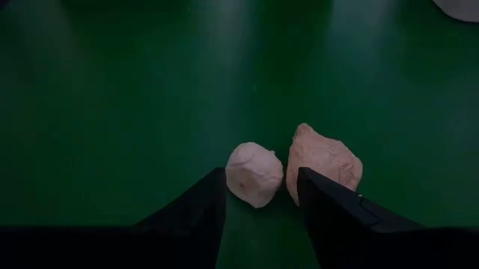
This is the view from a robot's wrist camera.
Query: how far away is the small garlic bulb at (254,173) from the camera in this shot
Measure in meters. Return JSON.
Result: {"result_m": 0.132}
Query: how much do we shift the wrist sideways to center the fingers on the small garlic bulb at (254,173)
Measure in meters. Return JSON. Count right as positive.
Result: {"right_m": -0.004}
